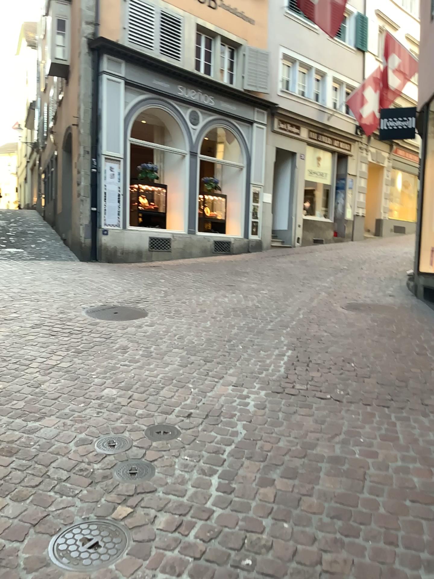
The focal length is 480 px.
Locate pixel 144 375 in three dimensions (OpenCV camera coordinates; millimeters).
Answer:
(-529, 683, 3564)

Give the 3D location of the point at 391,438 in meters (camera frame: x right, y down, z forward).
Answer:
(0.96, 0.85, 2.63)

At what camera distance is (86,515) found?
1.99 meters

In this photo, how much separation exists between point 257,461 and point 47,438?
1.12 meters

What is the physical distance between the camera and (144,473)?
7.57ft

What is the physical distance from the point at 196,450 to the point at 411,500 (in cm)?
105

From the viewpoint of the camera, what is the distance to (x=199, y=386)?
3.42 m

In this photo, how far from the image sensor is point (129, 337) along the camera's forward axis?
4.47m

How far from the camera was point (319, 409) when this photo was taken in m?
3.03

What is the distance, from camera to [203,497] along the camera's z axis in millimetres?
2117

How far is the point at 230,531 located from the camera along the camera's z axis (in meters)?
1.90

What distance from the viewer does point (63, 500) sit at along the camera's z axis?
208 cm

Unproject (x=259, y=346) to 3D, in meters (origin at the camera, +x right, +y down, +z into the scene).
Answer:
(0.41, 0.58, 4.46)

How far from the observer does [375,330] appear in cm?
496

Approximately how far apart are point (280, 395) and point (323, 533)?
1.40 m

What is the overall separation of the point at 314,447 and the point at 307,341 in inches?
82.7

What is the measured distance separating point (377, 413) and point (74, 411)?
184 centimetres
